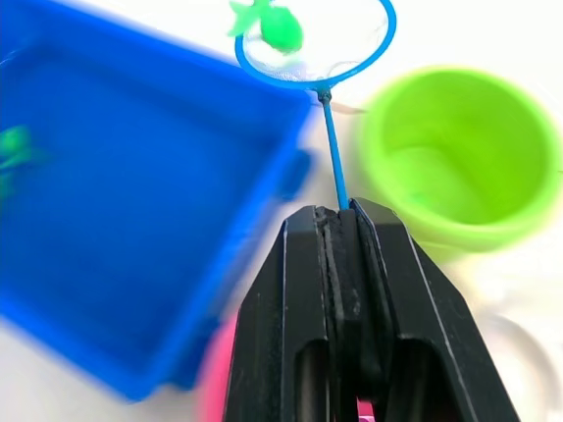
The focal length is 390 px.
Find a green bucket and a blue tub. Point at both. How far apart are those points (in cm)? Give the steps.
Green bucket: pixel (461, 152), depth ~ 26.4 cm
Blue tub: pixel (167, 159), depth ~ 28.0 cm
Gap in the image plane ~ 20.9 cm
Depth gap = 28.0 - 26.4 = 1.6 cm
Total distance = sqrt(gap in the image plane**2 + depth gap**2) = sqrt(20.9**2 + 1.6**2) = 21.0 cm
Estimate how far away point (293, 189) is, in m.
0.258
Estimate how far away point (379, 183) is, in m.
0.200
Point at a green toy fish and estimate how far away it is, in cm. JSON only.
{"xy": [281, 31], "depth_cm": 19.7}
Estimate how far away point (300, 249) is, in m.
0.067
